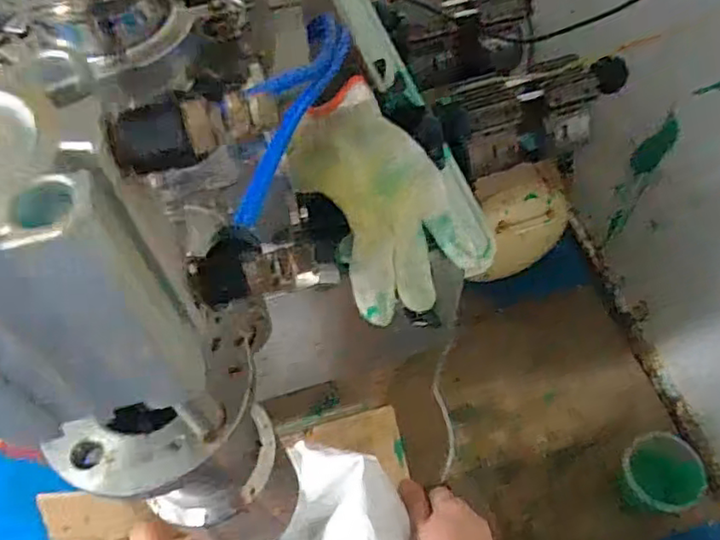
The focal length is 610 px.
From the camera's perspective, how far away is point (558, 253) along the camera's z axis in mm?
1386

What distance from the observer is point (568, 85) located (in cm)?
103.0

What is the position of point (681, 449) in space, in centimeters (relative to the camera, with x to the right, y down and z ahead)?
(59.2, 33.0, 111.3)

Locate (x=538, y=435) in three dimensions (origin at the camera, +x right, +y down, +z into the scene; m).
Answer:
(0.364, 0.336, 1.235)

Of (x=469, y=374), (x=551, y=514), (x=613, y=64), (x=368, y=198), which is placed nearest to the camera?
(x=368, y=198)

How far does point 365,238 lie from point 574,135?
0.84m

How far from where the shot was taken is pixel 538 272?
141.5cm

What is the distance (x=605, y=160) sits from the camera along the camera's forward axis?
1275 millimetres

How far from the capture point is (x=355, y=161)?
386mm

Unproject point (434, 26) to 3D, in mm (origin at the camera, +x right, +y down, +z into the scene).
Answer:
(138, -452, 1135)

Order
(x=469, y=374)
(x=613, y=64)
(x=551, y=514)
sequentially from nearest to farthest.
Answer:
1. (x=613, y=64)
2. (x=551, y=514)
3. (x=469, y=374)

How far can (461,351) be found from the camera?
4.827 ft

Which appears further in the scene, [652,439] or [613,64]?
[652,439]

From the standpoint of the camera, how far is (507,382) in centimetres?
143.7

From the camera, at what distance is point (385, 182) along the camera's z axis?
1.267 feet

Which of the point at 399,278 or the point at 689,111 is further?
the point at 689,111

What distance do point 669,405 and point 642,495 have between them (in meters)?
0.21

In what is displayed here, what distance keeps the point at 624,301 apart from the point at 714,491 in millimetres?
403

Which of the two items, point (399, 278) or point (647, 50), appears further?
point (647, 50)

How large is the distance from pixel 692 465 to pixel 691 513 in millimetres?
92

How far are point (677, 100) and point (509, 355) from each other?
0.66 m

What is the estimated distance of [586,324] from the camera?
4.504 ft

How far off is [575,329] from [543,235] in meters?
0.28
